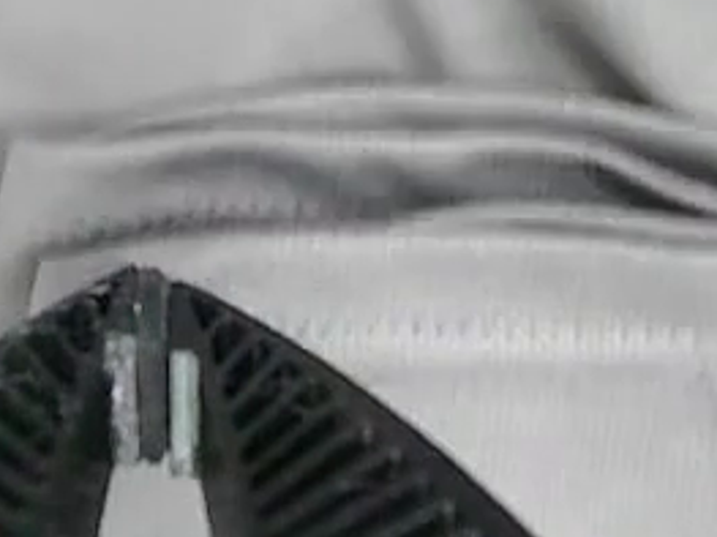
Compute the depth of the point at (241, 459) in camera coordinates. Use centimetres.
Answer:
Close to 10.5 centimetres.
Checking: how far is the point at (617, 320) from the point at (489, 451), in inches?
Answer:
I'd say 0.9 inches.
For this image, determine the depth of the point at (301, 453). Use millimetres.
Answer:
104 millimetres or so.
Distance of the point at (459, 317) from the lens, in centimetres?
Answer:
Looks like 15.7 centimetres.
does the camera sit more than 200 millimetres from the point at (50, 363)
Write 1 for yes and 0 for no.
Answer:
0
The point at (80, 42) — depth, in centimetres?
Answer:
Around 14.6 centimetres.
